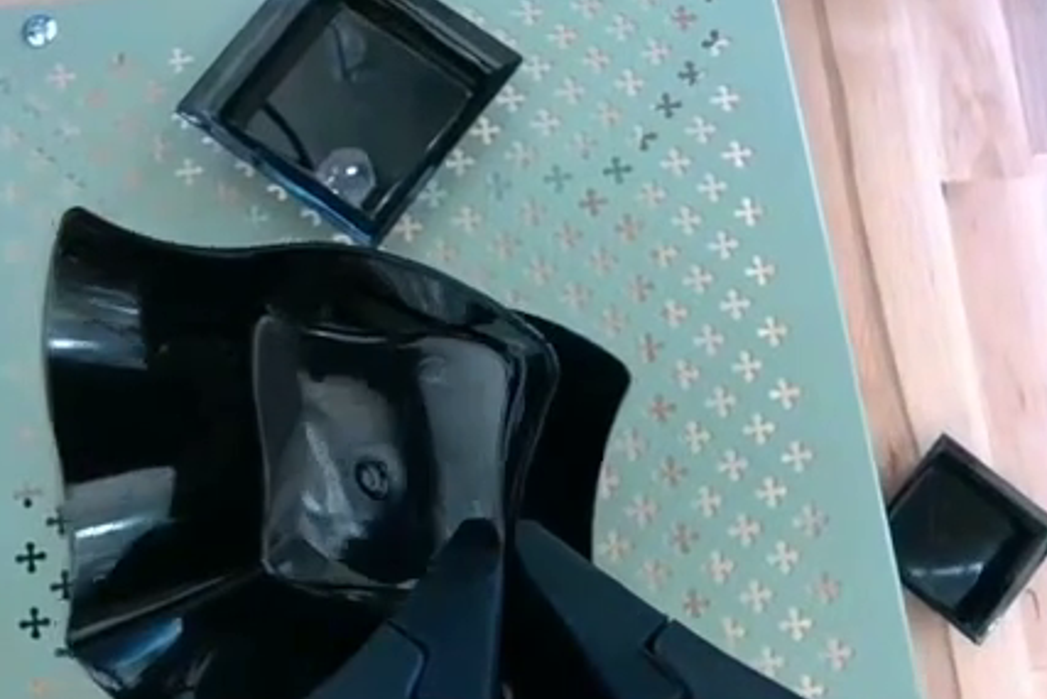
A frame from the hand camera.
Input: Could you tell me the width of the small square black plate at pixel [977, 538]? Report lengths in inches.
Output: 2.4 inches
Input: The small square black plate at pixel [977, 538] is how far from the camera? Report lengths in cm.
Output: 33.2 centimetres
